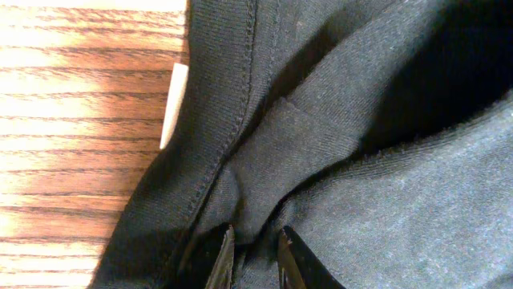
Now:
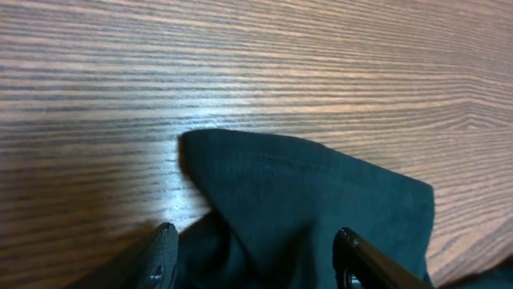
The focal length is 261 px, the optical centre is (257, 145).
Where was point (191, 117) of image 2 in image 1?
out of view
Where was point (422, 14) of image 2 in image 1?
out of view
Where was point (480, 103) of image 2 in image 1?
out of view
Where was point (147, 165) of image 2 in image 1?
out of view
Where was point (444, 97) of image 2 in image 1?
out of view
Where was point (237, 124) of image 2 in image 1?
out of view
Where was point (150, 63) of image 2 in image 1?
out of view
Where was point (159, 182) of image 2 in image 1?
out of view
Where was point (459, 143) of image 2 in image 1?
out of view
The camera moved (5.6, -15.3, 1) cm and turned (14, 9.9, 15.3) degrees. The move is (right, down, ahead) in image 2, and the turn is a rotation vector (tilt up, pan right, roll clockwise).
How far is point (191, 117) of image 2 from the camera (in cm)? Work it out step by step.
In image 1: out of view, so can't triangulate
Depth by eye ≈ 11.9 cm
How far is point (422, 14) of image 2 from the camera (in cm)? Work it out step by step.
In image 1: out of view, so can't triangulate
Depth by eye ≈ 20.2 cm
